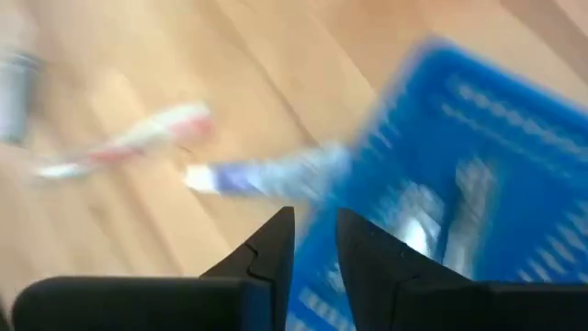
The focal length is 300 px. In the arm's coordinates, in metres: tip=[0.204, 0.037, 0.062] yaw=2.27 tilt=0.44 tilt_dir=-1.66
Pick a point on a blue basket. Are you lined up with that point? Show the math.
Blue basket: pixel (478, 184)
Where the gripper would land: (345, 195)
Gap right in the picture: about 0.068 m
Gap up in the picture: about 0.008 m
Picture right, in the arm's axes = (cos(yaw), sin(yaw)) = (cos(2.27), sin(2.27)) = (-0.644, 0.765)
Picture up, in the arm's axes = (-sin(yaw), cos(yaw)) = (-0.765, -0.644)
Move = gap right * picture right + gap up * picture up = 0.068 * (-0.644, 0.765) + 0.008 * (-0.765, -0.644) = (-0.050, 0.047) m
Goal = tip + move = (0.204, 0.037) + (-0.050, 0.047) = (0.154, 0.084) m
Distance to move = sqrt((-0.050)^2 + 0.047^2) = 0.069 m
Lined up (within 0.02 m)? 0.069 >= 0.02, so no
